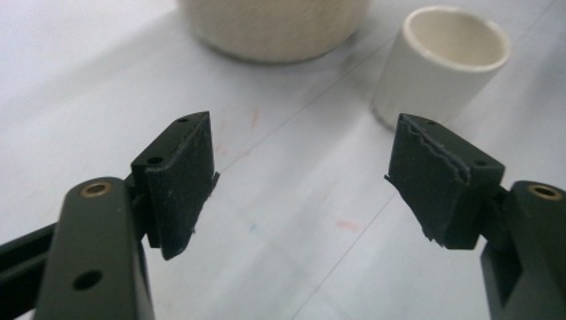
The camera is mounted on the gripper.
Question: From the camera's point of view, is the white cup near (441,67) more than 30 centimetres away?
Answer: no

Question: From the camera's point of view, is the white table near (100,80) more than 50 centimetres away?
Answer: no

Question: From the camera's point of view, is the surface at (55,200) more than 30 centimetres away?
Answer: no

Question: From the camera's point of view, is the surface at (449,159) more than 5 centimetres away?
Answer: yes

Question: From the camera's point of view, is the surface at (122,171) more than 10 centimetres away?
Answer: yes

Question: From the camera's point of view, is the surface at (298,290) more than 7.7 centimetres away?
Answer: yes

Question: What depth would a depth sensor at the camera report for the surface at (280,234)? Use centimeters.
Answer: around 17.5 centimetres

